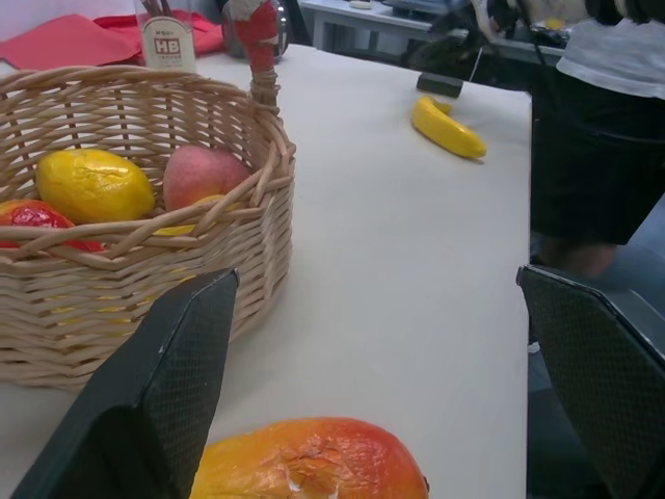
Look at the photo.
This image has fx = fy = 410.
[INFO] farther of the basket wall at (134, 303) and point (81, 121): point (81, 121)
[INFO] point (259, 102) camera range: 24.4 centimeters
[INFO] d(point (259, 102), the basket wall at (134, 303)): 14.1 centimeters
